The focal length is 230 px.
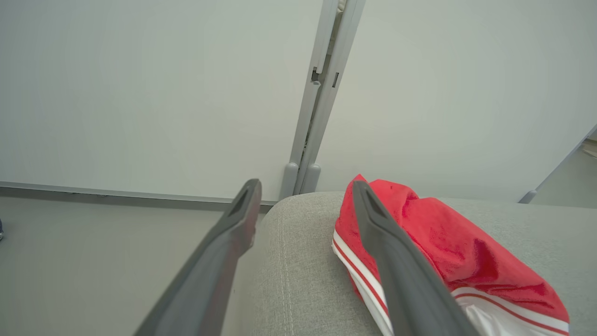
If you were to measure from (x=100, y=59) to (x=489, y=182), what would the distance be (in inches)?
47.57

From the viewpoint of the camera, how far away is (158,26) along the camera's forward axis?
1.438 ft

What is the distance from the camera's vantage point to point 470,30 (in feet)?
1.697

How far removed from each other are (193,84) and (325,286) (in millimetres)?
485

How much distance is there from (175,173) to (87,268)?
0.298 meters

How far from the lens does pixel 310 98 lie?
56.9cm

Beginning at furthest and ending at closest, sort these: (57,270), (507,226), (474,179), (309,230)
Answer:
(474,179) → (57,270) → (507,226) → (309,230)

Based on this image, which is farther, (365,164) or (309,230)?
(365,164)

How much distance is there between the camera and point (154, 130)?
55.6 centimetres

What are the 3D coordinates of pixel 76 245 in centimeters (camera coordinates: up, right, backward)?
(-20.0, -57.0, -56.6)

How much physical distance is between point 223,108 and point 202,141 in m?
0.108

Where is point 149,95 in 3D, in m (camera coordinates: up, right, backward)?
(0.163, -0.334, -0.510)

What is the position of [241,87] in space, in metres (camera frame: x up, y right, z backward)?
(0.184, -0.130, -0.530)

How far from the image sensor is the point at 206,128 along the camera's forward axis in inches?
22.58

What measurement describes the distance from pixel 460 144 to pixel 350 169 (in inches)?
13.85

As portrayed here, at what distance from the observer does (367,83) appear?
56.4cm

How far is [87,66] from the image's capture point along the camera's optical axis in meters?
0.457

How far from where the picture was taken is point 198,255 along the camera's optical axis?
0.070 metres

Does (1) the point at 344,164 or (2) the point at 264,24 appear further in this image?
(1) the point at 344,164

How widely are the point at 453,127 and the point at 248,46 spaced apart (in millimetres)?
607

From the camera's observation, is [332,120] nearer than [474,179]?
Yes

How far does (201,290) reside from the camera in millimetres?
61

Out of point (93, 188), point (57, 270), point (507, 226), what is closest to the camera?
point (507, 226)
